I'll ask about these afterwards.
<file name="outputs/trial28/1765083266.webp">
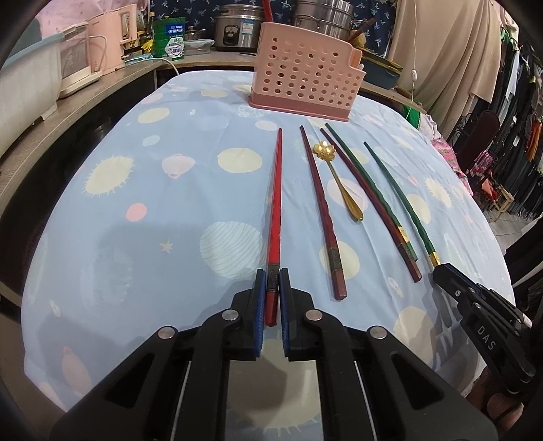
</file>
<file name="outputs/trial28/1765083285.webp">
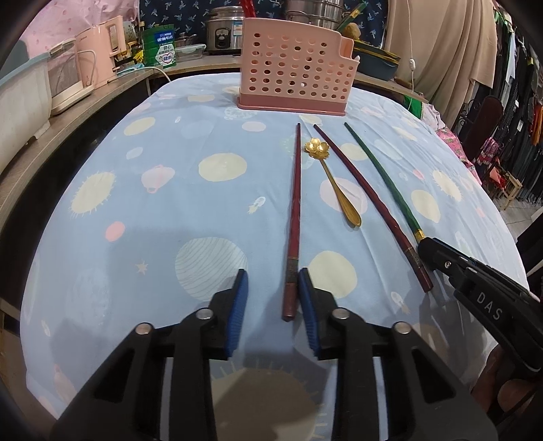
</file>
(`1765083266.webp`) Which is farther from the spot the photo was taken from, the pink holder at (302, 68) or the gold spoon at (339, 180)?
The pink holder.
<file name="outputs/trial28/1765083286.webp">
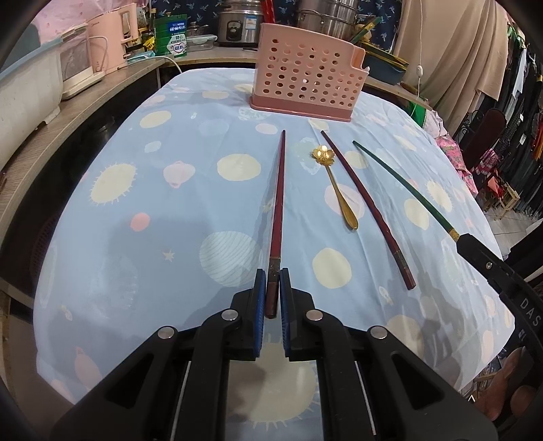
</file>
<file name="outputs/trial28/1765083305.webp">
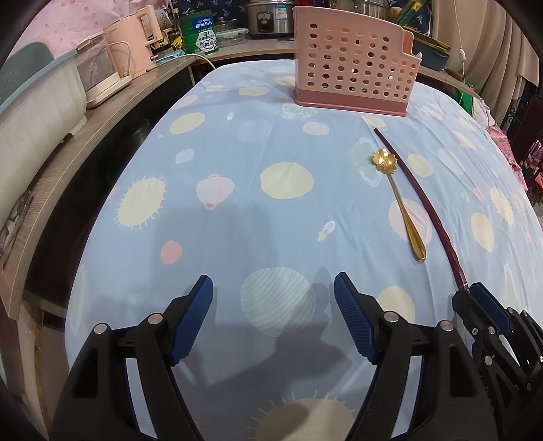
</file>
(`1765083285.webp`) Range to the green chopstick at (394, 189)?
19.2 cm.
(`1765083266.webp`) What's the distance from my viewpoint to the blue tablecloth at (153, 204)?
15.5 cm.
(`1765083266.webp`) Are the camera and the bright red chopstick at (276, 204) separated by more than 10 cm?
Yep.
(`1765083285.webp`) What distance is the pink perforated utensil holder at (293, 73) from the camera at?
24.7 cm.
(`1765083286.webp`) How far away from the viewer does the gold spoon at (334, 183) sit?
21.9 cm.
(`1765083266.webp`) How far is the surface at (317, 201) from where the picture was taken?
18.7 cm.
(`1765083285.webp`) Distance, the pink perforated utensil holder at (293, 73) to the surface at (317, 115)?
7.6 cm.
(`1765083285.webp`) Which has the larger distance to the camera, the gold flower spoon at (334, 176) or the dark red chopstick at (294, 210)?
The gold flower spoon.
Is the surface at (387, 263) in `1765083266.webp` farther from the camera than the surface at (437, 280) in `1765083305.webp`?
Yep.
